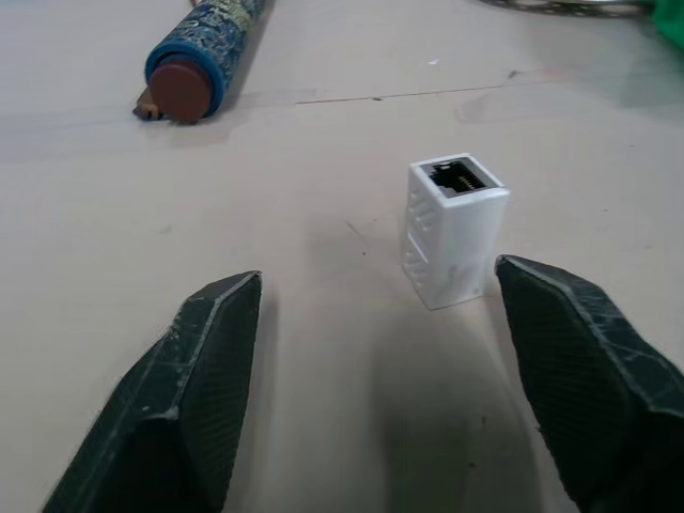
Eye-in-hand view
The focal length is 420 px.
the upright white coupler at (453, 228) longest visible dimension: 39 millimeters
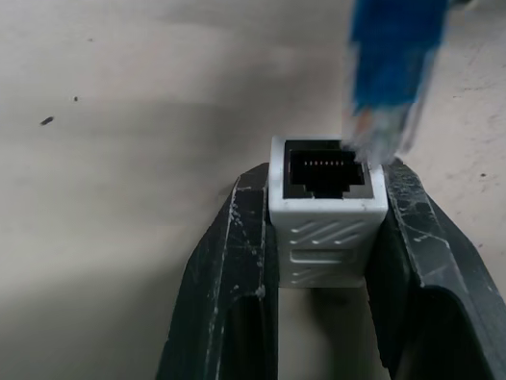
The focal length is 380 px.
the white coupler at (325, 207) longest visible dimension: 31 millimeters
